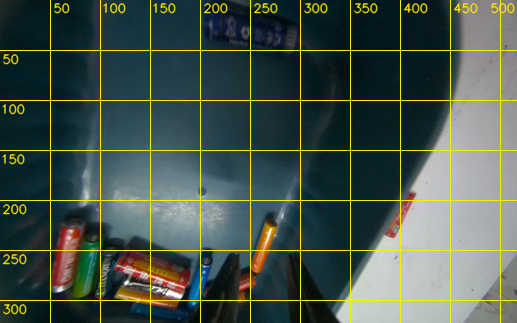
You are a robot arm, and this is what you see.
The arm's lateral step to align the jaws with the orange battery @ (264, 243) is 3 mm right.
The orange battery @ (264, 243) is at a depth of 144 mm.
